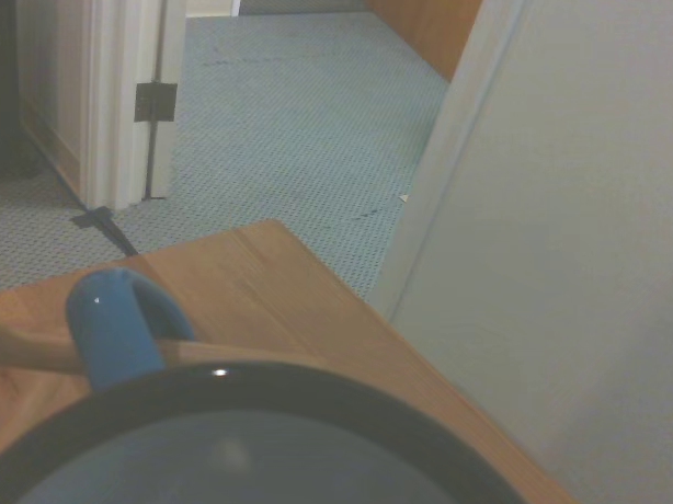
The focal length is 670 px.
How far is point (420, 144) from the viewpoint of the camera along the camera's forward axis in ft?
7.37

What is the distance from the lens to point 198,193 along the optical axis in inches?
68.35

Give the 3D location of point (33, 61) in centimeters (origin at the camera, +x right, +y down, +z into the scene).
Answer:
(-73.0, -45.9, 163.7)

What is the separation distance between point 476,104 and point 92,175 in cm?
108.0

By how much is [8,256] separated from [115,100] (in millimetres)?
398

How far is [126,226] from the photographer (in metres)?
1.57

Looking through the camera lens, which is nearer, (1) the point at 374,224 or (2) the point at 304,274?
(2) the point at 304,274

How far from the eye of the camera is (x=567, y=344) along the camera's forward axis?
72.5 centimetres

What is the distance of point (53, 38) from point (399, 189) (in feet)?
3.24

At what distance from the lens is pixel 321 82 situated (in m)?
2.44

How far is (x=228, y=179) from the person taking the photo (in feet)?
5.97

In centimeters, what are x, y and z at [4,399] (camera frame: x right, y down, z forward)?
(-19.3, 8.6, 39.4)

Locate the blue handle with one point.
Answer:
(116, 323)

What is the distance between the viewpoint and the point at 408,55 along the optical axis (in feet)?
9.39

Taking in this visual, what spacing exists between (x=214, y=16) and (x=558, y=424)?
92.24 inches

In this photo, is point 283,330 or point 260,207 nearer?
point 283,330

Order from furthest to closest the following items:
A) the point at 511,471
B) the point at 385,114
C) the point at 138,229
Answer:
the point at 385,114 > the point at 138,229 > the point at 511,471

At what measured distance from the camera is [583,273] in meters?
0.69

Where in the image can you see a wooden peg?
(29, 348)
